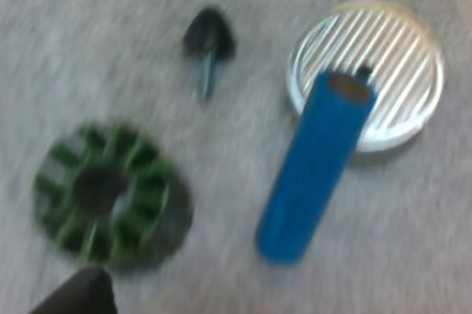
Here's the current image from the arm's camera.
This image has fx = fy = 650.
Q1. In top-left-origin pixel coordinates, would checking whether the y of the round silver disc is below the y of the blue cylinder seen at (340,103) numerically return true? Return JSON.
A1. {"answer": "yes"}

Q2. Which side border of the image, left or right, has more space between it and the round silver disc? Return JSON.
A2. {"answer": "left"}

